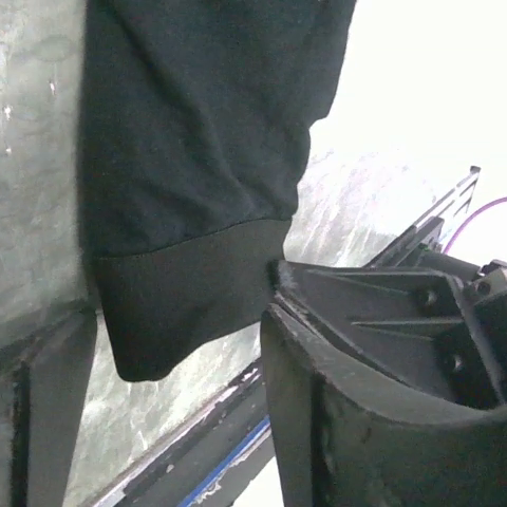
(1) How far must the arm move sideways so the gripper is aligned with the black cloth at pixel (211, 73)? Reply in plain English.
Solution: With respect to the gripper tips, the lateral displacement of the black cloth is 1.1 centimetres to the right.
(2) What's the distance from my viewpoint to the black cloth? Reply in plain English.
Solution: Looking through the camera, the black cloth is about 13.2 centimetres away.
